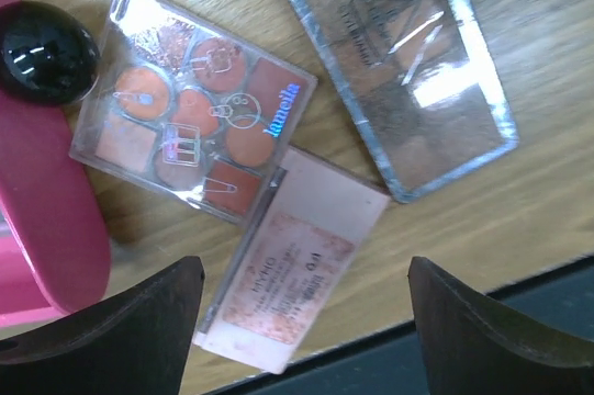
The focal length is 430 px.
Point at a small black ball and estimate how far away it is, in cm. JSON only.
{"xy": [38, 54], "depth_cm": 12.0}
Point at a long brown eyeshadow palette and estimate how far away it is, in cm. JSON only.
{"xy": [384, 10], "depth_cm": 14.2}
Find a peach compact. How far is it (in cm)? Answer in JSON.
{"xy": [190, 115], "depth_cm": 15.6}
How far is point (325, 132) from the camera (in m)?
0.168
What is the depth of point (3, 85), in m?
0.122
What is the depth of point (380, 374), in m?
0.225
